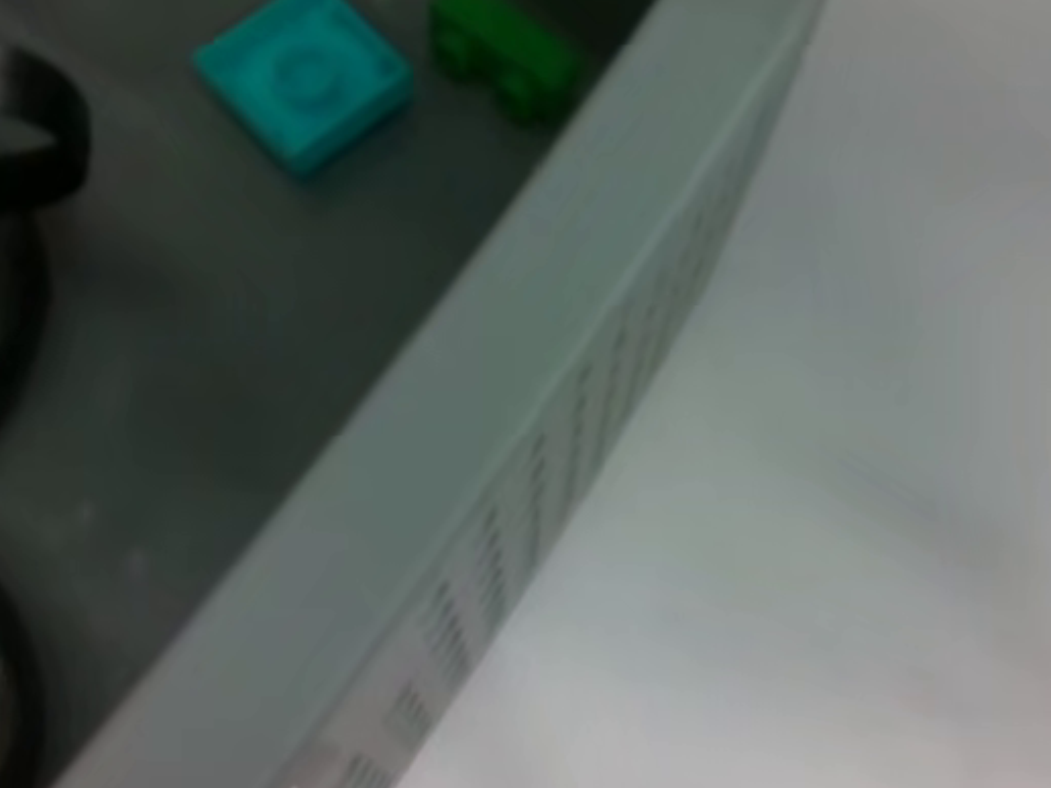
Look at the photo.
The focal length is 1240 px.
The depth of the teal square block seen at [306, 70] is 26 cm.
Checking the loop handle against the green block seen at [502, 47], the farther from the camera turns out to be the green block.
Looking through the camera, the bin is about 9 cm away.
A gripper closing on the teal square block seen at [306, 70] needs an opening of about 3 cm.
